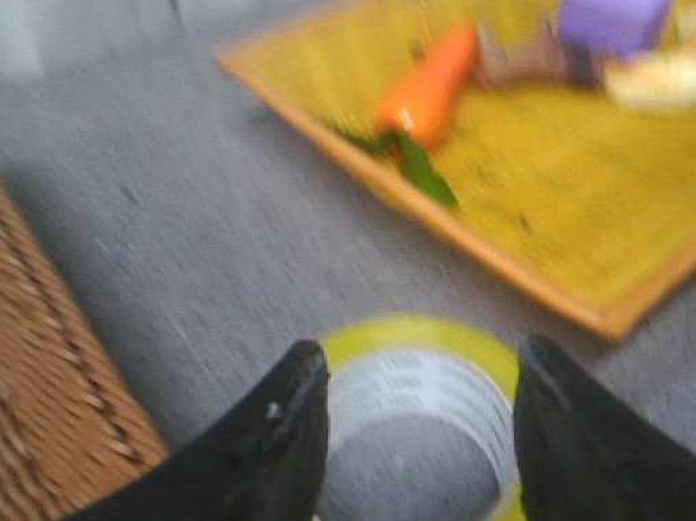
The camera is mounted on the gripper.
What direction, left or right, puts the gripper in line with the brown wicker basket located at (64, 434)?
Left, I think.

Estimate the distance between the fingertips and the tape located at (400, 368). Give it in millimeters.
Roughly 179 millimeters.

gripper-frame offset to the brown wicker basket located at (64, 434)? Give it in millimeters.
Move 132 millimeters to the left, 93 millimeters down and 119 millimeters forward.

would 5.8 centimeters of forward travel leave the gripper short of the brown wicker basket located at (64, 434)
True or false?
True.

